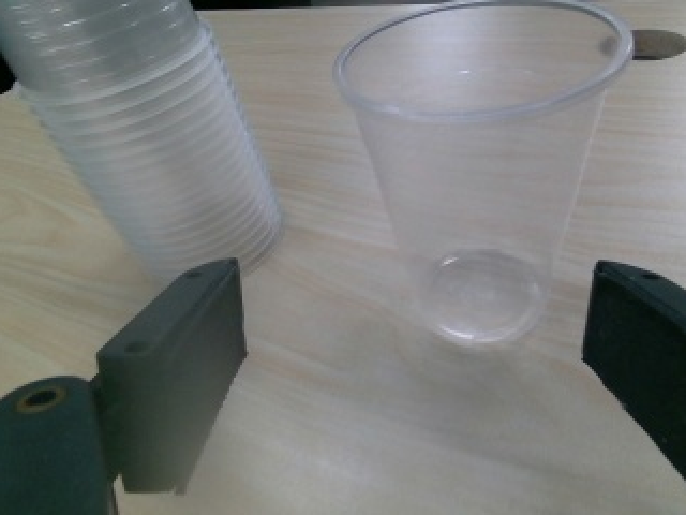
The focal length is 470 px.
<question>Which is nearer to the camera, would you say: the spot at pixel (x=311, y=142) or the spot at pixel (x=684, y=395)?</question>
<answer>the spot at pixel (x=684, y=395)</answer>
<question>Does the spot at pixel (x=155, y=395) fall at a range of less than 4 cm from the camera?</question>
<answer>nope</answer>
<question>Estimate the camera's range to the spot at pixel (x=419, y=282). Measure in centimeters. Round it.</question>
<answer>roughly 17 cm</answer>
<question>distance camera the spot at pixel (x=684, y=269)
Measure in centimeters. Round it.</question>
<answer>roughly 16 cm</answer>
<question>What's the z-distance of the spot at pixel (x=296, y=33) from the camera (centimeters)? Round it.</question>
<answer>roughly 44 cm</answer>
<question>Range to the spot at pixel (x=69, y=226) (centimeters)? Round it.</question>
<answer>roughly 27 cm</answer>
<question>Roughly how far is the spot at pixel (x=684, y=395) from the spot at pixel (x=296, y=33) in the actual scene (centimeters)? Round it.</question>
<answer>roughly 44 cm</answer>
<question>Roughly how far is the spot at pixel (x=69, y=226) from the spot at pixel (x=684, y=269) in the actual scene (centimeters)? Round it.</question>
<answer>roughly 30 cm</answer>
